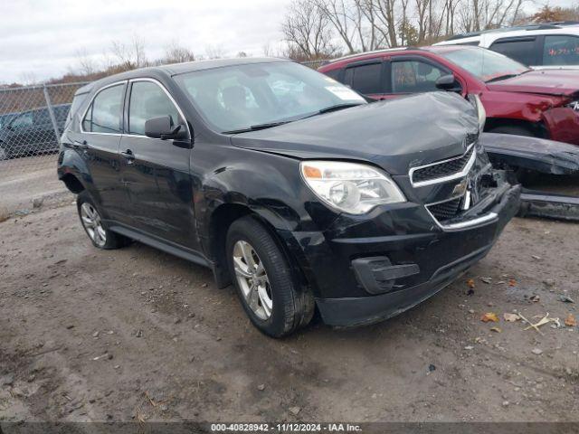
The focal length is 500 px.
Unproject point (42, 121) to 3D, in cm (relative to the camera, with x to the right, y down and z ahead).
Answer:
(-660, -255, 1343)

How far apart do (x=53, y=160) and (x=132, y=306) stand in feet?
34.5

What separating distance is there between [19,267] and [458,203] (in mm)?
4864

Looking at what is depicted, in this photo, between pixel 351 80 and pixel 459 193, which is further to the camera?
pixel 351 80

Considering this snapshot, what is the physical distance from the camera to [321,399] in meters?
2.71

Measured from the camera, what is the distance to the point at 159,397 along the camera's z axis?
293cm

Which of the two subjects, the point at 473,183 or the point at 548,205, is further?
the point at 548,205

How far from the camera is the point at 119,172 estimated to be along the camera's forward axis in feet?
14.5

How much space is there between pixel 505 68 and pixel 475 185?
436 cm

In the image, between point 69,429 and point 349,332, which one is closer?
point 69,429

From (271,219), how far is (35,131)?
12.9 m

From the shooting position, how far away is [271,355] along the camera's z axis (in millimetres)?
3174

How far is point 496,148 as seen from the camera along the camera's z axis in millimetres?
5145

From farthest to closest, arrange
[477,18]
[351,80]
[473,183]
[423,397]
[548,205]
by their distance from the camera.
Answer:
1. [477,18]
2. [351,80]
3. [548,205]
4. [473,183]
5. [423,397]

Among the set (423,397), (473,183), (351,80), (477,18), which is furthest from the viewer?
(477,18)

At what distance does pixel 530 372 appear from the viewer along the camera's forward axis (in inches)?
105

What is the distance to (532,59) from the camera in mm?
8328

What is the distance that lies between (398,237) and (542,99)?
3.93 meters

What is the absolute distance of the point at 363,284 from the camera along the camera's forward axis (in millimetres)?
2676

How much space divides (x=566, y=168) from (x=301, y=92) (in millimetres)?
2726

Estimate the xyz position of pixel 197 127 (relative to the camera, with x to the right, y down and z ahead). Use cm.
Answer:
(-64, -62, 349)

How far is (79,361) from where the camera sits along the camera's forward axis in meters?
3.47

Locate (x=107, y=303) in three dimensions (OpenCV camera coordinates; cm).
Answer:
(-158, 75, 436)
